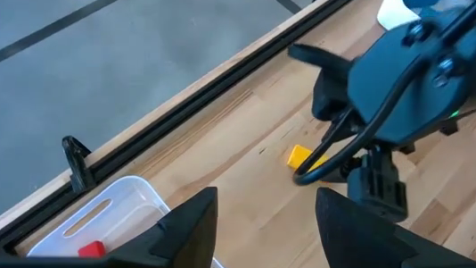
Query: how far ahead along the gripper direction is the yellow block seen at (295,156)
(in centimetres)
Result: Approximately 27.9 cm.
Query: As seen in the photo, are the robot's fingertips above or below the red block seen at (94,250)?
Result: Above.
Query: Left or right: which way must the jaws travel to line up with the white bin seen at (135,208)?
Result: Left.
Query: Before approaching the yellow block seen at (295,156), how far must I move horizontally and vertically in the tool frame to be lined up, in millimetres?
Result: Right 59 mm, down 88 mm.
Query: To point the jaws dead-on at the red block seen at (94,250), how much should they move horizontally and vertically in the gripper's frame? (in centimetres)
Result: Left 18.5 cm, down 16.3 cm.
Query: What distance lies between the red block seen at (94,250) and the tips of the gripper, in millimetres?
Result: Approximately 302 mm.
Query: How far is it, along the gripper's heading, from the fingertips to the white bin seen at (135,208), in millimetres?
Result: Approximately 229 mm.
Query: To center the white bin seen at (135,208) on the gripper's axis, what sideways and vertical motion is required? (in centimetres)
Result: Left 15.4 cm, down 14.1 cm.
